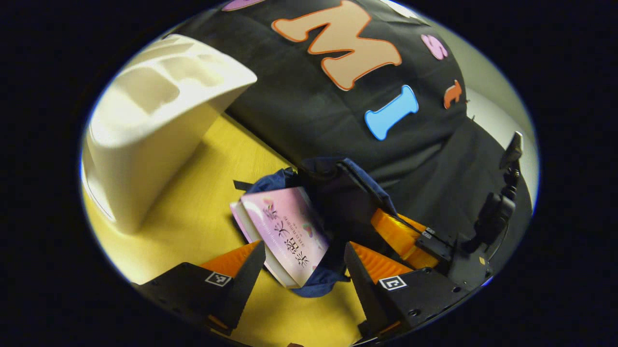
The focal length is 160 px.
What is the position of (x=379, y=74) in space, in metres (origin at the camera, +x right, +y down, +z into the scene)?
(0.231, -0.378, 0.358)

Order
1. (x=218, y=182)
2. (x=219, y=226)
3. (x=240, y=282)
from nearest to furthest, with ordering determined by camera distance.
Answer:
(x=240, y=282) < (x=219, y=226) < (x=218, y=182)

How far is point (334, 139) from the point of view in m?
0.519

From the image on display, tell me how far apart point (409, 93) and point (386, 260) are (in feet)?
2.117

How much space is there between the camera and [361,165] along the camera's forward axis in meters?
0.631

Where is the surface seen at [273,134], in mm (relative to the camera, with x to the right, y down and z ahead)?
(-116, -157, 485)

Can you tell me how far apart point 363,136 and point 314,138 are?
19.1 centimetres

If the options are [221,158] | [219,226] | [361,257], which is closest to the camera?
[361,257]

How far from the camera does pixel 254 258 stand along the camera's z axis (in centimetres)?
10.9

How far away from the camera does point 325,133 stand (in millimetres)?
499

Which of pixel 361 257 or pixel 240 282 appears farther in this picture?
pixel 361 257

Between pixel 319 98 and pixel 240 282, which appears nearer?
pixel 240 282

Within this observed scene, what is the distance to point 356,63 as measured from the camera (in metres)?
0.323

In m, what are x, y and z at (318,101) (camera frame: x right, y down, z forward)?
(0.032, -0.259, 0.419)

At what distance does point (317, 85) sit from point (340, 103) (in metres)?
0.100

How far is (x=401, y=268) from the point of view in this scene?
0.079 meters

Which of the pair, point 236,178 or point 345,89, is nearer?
point 236,178

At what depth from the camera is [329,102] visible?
426mm

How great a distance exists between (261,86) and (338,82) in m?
0.227

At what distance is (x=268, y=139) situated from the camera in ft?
1.636

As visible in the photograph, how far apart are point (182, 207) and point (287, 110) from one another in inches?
15.77

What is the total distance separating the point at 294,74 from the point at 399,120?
44.5cm

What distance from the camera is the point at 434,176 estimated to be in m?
0.549
